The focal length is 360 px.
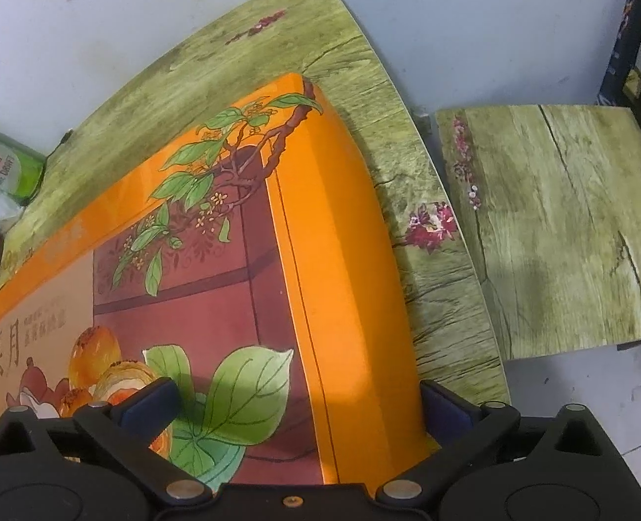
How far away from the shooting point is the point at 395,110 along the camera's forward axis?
8.42 inches

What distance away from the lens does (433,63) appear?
1.543 ft

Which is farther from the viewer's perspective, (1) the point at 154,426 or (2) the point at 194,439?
(2) the point at 194,439

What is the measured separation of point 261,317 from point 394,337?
0.161 ft

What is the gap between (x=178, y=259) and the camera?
0.546ft

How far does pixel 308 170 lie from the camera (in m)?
0.15

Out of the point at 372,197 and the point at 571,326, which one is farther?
the point at 571,326

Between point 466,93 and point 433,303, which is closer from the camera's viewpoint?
point 433,303

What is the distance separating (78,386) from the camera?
0.583 feet

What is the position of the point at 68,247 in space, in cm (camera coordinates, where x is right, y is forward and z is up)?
(-17.9, 22.0, 1.3)

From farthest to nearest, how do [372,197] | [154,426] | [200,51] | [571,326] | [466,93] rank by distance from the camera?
[466,93], [571,326], [200,51], [372,197], [154,426]

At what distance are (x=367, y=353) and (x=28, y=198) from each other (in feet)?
1.87

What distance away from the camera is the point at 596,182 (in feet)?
1.41

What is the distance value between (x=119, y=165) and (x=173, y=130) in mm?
77

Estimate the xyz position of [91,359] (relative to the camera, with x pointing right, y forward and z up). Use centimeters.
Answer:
(-13.2, 17.8, -5.5)

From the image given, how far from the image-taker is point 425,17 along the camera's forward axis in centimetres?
39.2

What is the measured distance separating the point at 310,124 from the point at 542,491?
158mm

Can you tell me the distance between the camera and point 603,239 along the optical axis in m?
0.41

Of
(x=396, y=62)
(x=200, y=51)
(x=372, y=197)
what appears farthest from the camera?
(x=396, y=62)

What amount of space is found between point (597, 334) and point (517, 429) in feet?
1.44

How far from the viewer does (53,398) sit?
18.6cm

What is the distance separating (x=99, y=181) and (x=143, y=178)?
185mm

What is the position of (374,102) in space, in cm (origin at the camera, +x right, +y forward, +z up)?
(3.6, 22.2, 10.2)
